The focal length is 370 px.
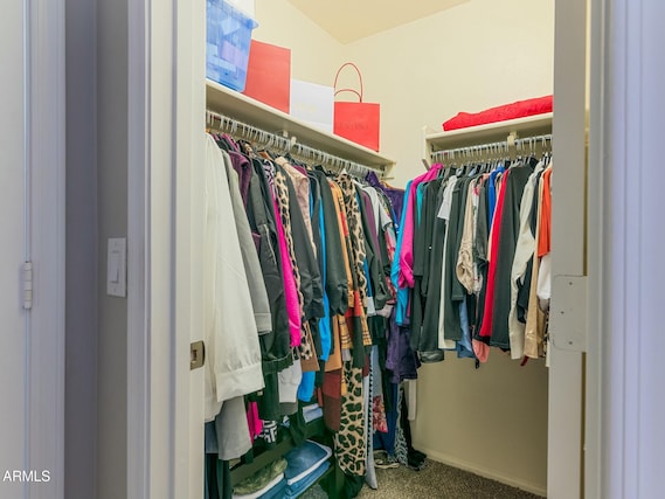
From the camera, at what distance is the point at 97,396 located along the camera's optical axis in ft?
2.73

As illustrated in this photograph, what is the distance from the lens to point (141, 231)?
2.34ft

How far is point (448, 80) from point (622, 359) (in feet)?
7.31

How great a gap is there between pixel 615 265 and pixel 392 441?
2.17 m

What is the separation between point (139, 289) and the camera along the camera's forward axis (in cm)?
71

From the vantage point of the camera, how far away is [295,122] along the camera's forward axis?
5.12ft

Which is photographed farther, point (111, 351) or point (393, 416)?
point (393, 416)

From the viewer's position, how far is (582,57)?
0.50 metres

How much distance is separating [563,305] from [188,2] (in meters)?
0.89

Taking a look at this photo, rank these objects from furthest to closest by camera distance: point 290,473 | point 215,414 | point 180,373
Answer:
point 290,473
point 215,414
point 180,373

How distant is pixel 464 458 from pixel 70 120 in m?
2.41

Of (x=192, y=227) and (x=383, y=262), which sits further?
(x=383, y=262)

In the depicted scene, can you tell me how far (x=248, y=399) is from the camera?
122 cm

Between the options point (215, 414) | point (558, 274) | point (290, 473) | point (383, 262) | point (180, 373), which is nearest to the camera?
point (558, 274)

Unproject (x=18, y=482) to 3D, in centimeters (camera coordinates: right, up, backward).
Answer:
(-61, -45, -73)

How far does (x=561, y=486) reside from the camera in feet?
1.70

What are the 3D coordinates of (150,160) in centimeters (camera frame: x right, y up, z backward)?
(-34, 17, -71)

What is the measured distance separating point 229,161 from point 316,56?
5.04ft

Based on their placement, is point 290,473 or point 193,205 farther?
point 290,473

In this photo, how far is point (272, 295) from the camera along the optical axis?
46.4 inches

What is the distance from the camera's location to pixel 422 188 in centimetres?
183

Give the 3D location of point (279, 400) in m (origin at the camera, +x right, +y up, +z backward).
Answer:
(-0.18, -0.52, -1.28)

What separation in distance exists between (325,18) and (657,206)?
242 cm
